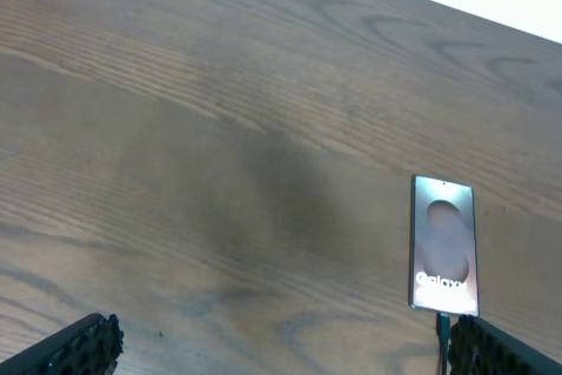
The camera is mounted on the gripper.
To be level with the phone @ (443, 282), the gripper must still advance 26.8 cm.
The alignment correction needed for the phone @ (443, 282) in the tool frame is 17.3 cm to the right and 19.2 cm down.
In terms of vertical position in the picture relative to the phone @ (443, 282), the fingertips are further down.
